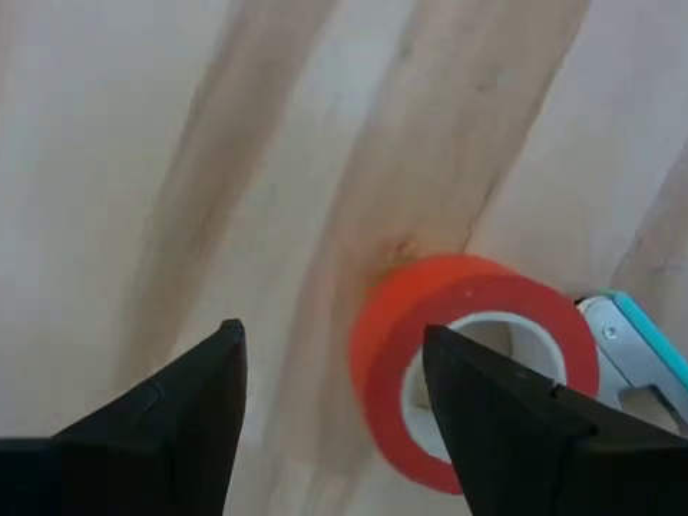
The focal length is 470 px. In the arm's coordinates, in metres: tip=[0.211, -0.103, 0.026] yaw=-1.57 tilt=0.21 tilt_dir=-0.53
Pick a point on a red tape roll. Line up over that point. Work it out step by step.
Red tape roll: pixel (400, 327)
Where the gripper would land: (319, 312)
Error right in the picture ≈ 0.016 m
Error up in the picture ≈ 0.003 m
Picture right, in the arm's axes = (cos(yaw), sin(yaw)) = (cos(-1.57), sin(-1.57)) = (0.001, -1.000)
Picture up, in the arm's axes = (-sin(yaw), cos(yaw)) = (1.000, 0.001)
Move = error right × picture right + error up × picture up = 0.016 × (0.001, -1.000) + 0.003 × (1.000, 0.001) = (0.003, -0.016) m
Target = tip + move = (0.211, -0.103) + (0.003, -0.016) = (0.214, -0.119) m
Distance to move = √(0.003² + (-0.016)²) = 0.016 m
Lined up already (within 0.02 m)? 0.016 < 0.02, so yes
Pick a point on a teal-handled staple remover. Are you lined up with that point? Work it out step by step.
Teal-handled staple remover: pixel (648, 376)
Where the gripper would land: (319, 312)
Error right in the picture ≈ 0.092 m
Error up in the picture ≈ -0.016 m
Picture right, in the arm's axes = (cos(yaw), sin(yaw)) = (cos(-1.57), sin(-1.57)) = (0.001, -1.000)
Picture up, in the arm's axes = (-sin(yaw), cos(yaw)) = (1.000, 0.001)
Move = error right × picture right + error up × picture up = 0.092 × (0.001, -1.000) + (-0.016) × (1.000, 0.001) = (-0.016, -0.092) m
Target = tip + move = (0.211, -0.103) + (-0.016, -0.092) = (0.195, -0.195) m
Distance to move = √((-0.016)² + (-0.092)²) = 0.093 m
Lined up (within 0.02 m)? 0.093 ≥ 0.02, so no
